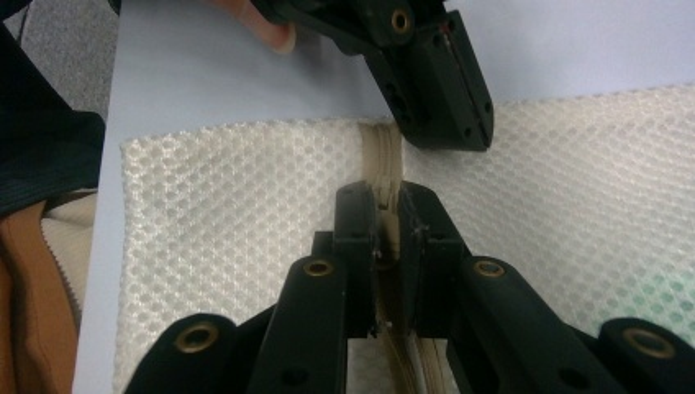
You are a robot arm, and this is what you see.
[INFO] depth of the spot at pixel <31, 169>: 22.5 cm
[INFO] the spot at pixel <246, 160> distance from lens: 12.2 cm
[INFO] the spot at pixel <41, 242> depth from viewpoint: 18.0 cm
